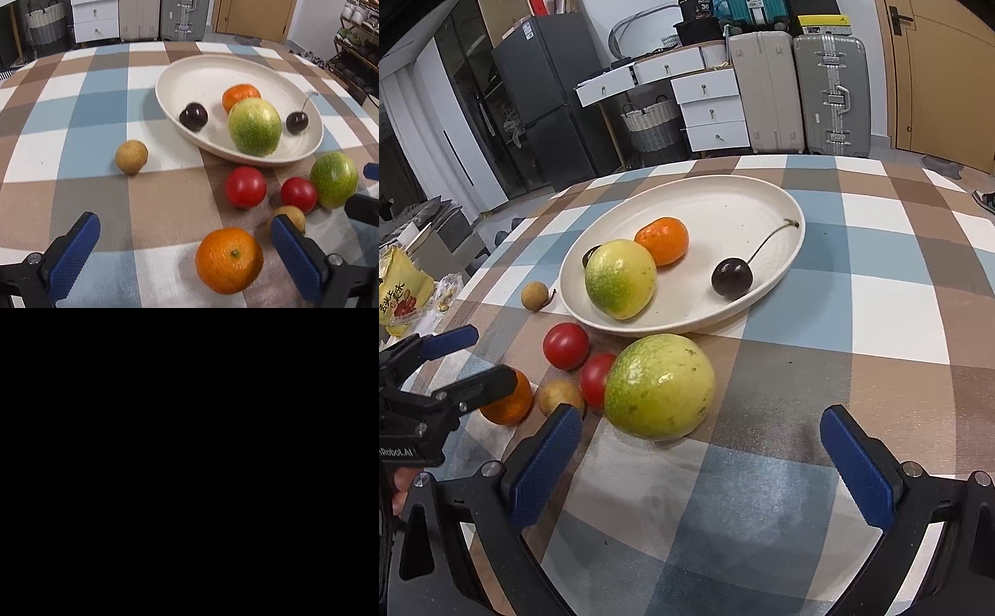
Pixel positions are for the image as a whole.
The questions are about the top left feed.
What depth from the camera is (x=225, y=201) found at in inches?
7.19

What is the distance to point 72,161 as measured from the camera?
0.190 metres

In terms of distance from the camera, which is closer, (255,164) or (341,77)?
(255,164)

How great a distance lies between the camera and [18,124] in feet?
0.705

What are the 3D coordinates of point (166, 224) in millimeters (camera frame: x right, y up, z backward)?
(-18, -58, -162)

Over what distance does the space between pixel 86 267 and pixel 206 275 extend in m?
0.091

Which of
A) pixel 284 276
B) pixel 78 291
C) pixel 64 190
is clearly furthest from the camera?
pixel 64 190

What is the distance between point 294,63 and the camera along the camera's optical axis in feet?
1.484

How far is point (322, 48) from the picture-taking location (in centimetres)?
215.0

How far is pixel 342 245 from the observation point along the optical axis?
15.5 centimetres

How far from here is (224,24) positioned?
8.280ft

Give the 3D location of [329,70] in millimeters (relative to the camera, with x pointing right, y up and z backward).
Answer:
(1305, 768, -1505)

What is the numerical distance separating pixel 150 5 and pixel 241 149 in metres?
1.983

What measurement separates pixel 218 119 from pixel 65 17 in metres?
2.198

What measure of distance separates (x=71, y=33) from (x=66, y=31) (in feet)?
0.232

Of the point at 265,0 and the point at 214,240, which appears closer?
the point at 214,240

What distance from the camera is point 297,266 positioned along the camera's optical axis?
0.072m
